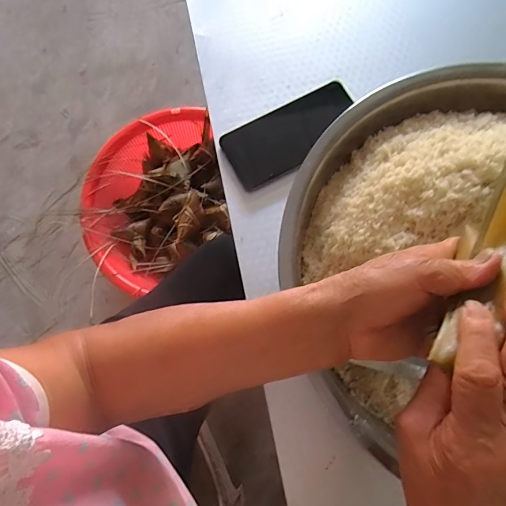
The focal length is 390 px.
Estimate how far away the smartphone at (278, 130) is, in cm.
46.7
